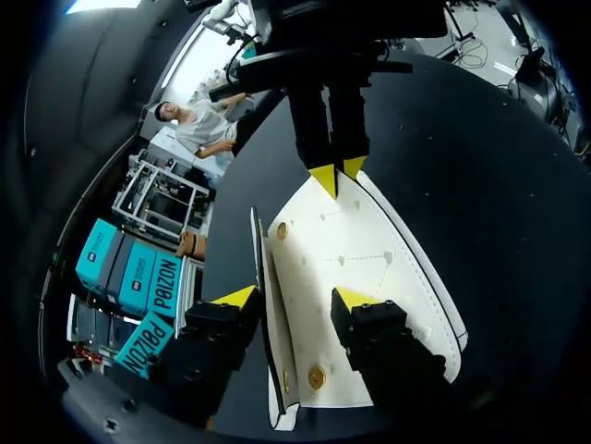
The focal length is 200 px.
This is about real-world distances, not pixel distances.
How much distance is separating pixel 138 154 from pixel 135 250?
11.267 ft

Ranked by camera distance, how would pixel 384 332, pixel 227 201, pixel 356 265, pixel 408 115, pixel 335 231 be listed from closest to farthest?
pixel 384 332 < pixel 356 265 < pixel 335 231 < pixel 408 115 < pixel 227 201

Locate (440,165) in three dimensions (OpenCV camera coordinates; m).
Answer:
(0.127, -0.048, 0.132)

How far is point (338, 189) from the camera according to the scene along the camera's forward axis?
16.0 cm

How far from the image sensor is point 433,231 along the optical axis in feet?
0.404

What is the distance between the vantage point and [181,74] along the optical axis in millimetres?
3164

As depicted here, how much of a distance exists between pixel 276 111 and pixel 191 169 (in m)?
3.588

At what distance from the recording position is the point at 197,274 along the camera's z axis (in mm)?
940

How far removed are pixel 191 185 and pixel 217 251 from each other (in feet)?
11.211

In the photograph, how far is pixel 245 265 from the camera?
12.81 inches

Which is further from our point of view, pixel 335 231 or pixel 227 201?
pixel 227 201

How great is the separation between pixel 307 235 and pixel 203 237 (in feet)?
3.396

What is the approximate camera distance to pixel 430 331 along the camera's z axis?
0.214 ft

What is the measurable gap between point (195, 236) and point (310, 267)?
1.034 metres

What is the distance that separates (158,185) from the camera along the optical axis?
114.85 inches

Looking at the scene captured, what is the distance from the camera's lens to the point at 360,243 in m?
0.124

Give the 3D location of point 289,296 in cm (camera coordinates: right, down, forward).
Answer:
(-0.5, 6.7, 16.2)

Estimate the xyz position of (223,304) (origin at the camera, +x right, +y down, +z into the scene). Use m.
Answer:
(-0.036, 0.042, 0.086)

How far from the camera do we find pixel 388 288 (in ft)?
0.317

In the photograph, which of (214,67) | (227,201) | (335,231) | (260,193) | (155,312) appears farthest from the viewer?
(214,67)

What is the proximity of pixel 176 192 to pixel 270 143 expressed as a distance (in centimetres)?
336.6

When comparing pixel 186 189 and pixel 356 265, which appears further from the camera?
pixel 186 189

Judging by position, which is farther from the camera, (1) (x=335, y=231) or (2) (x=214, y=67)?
(2) (x=214, y=67)
